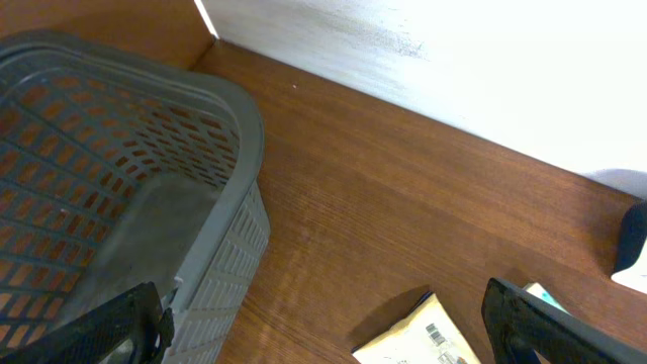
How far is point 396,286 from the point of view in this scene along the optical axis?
47.4 centimetres

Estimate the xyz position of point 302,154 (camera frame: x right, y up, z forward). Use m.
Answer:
(-0.039, 0.050, 0.568)

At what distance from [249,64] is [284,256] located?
392mm

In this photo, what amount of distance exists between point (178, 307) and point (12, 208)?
0.979 feet

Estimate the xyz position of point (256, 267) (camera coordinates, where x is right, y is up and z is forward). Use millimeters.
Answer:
(-103, -126, 488)

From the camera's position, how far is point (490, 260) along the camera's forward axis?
47.9cm

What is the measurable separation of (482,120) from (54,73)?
56.5 centimetres

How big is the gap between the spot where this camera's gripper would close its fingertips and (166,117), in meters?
0.326

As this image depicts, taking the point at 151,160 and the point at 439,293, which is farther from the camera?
the point at 151,160

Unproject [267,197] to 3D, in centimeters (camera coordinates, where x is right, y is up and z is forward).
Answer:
(-9.5, -2.4, 54.1)

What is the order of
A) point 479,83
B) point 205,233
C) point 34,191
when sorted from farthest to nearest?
point 479,83 → point 34,191 → point 205,233

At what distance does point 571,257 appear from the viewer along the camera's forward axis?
0.472 m

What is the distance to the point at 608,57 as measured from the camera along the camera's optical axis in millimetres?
349

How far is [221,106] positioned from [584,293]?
530 mm

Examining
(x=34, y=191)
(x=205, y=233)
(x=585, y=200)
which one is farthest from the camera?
(x=585, y=200)

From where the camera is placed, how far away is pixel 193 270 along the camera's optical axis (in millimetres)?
213

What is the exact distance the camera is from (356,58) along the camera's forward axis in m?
0.543

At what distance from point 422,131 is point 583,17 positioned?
26.9 cm

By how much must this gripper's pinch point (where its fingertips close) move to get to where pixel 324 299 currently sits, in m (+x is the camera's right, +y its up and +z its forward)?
(-0.001, -0.135, 0.378)

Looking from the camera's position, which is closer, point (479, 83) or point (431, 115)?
point (479, 83)

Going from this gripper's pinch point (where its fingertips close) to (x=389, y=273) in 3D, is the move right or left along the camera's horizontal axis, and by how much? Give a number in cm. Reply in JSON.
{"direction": "right", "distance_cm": 9.5}

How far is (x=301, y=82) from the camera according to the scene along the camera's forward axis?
24.69 inches

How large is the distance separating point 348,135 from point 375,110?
0.233 ft

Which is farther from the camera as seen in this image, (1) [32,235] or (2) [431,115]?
(2) [431,115]

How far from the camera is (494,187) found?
52.1 centimetres

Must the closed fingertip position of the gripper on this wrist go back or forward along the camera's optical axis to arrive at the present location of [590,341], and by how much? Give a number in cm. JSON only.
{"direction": "back", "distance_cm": 3.4}

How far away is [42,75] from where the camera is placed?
336mm
